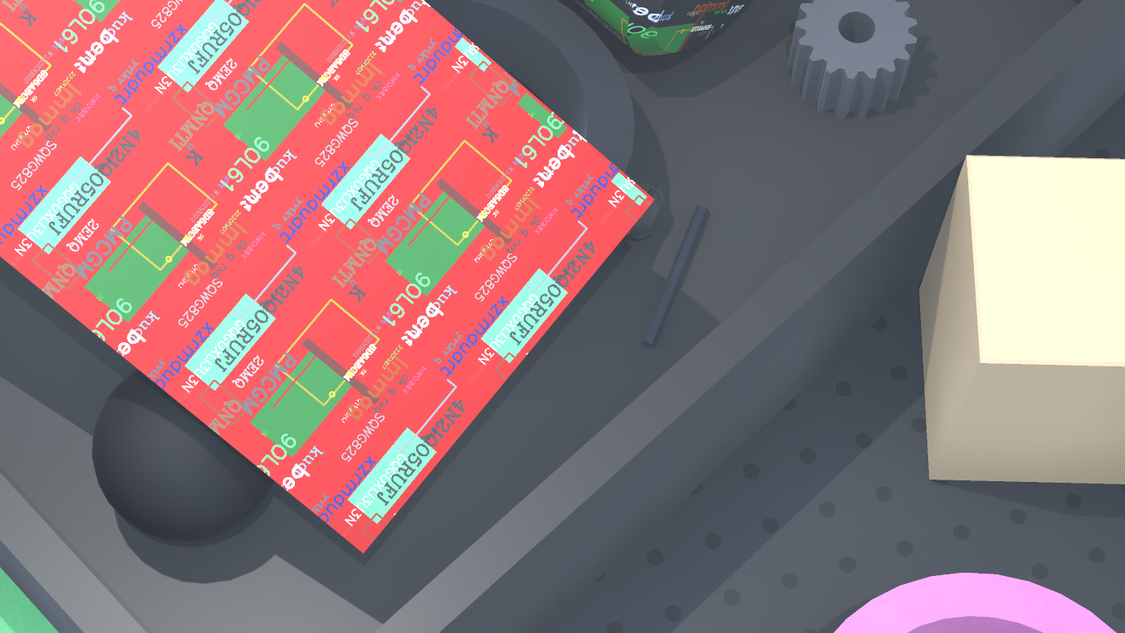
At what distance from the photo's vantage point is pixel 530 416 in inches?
25.87

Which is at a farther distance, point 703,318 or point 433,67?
point 703,318

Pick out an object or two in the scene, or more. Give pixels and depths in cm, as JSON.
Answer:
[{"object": "ball", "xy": [171, 467], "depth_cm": 59.8}]

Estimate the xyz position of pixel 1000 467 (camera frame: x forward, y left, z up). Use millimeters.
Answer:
(643, -126, -44)

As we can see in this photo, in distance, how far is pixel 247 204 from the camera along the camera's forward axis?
0.585 metres

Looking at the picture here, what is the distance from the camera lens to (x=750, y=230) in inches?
26.95

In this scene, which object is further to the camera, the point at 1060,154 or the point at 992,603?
the point at 1060,154

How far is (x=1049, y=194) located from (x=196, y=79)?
0.750 feet

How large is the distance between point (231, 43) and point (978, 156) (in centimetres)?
20.2

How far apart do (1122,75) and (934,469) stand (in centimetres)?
14.3

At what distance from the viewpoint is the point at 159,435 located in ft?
1.962

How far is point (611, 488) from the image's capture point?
0.580 meters

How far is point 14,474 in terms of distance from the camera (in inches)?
25.48

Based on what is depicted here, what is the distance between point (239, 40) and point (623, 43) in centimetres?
16.6

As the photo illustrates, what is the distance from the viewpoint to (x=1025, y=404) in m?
0.601

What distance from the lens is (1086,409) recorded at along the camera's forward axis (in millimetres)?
603

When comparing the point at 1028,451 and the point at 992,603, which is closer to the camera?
the point at 992,603

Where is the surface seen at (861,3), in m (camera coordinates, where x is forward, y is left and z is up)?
(0.693, -0.093, 0.097)
